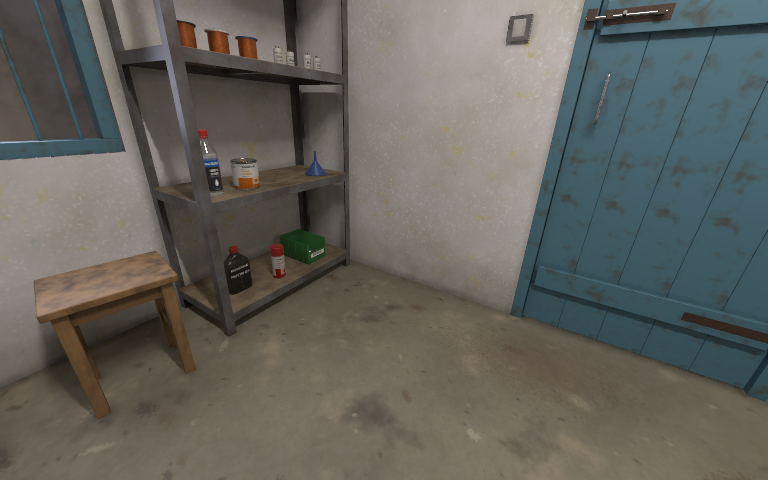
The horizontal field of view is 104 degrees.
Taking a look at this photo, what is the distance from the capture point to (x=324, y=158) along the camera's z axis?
190.1 centimetres

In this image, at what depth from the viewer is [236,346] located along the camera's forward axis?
1279 millimetres

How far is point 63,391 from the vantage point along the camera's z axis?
41.46 inches

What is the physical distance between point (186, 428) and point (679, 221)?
71.67 inches

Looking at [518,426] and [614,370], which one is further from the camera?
[614,370]

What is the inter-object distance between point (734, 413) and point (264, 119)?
7.722ft

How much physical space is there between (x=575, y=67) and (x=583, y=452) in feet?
4.240

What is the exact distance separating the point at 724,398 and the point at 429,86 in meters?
1.698

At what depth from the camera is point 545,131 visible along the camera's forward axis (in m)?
1.228

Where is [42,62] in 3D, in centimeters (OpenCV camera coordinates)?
(-244.8, -127.2, 217.6)

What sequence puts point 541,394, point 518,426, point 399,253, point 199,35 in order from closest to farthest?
point 518,426 < point 541,394 < point 199,35 < point 399,253

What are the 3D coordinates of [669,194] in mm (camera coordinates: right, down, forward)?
(1030, -164, 1095)

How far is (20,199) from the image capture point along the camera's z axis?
3.262 ft

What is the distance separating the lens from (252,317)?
145.8 cm

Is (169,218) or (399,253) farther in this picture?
(399,253)

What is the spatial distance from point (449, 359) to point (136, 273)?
3.861 feet

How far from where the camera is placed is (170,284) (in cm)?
100.5

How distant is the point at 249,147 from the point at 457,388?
1531 mm

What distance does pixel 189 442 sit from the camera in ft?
2.983

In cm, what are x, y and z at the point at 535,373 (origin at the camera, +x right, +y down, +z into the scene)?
(59.9, 52.8, 120.1)

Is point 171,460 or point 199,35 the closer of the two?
point 171,460

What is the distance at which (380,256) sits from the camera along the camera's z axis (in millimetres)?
1905

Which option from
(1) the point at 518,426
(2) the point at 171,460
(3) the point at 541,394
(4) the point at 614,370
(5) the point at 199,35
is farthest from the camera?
(5) the point at 199,35
